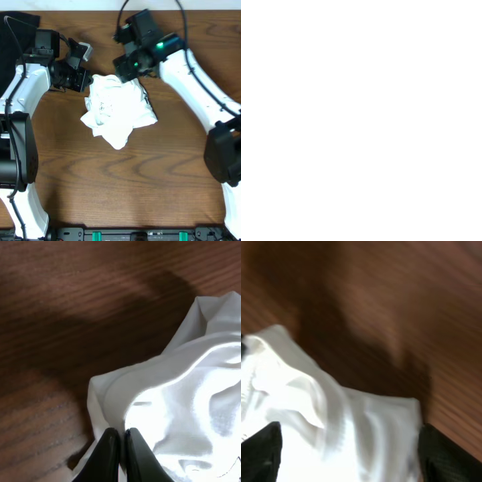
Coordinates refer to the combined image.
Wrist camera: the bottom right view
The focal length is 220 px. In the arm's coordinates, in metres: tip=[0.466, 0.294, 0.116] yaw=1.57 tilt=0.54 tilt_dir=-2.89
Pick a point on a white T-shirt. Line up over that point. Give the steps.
White T-shirt: at (339, 421)
Spot straight below the gripper: (362, 419)
Offset right in the image: about -0.015 m
Offset up in the image: about -0.001 m
Image right, in the arm's axes = (cos(yaw), sin(yaw)) = (cos(1.57), sin(1.57)) = (0.001, 1.000)
Image up, in the arm's axes = (-sin(yaw), cos(yaw)) = (-1.000, 0.001)
Move = offset right * image right + offset up * image up = -0.015 * (0.001, 1.000) + (-0.001) * (-1.000, 0.001) = (0.001, -0.015) m
Target = tip + move = (0.466, 0.294) + (0.001, -0.015) = (0.467, 0.279) m
Distance to move = sqrt(0.001^2 + (-0.015)^2) = 0.015 m
Lined up before moving (within 0.02 m)? 0.015 < 0.02, so yes
